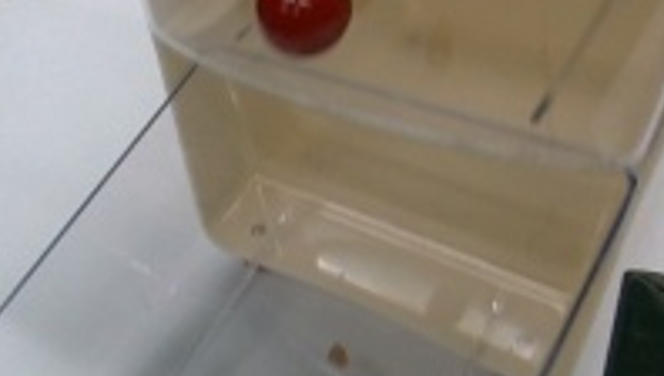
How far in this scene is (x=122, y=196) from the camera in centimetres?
29.4

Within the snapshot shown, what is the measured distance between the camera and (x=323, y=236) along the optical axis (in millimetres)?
264

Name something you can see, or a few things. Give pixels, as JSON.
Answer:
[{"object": "red knob", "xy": [303, 5]}]

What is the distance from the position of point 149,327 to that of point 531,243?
134 millimetres

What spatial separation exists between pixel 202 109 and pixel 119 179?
0.290ft

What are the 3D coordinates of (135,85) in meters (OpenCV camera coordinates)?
(-0.095, -0.050, 0.346)

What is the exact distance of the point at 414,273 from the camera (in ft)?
0.84

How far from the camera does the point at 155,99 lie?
33.9 cm

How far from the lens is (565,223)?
0.27 metres

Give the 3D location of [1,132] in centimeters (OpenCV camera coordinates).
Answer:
(-15.6, -2.7, 32.7)

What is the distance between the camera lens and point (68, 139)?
1.051ft

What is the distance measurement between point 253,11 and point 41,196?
0.484 feet

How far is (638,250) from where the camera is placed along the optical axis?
10.42 inches

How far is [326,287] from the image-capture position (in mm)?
253

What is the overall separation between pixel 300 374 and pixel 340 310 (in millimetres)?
28
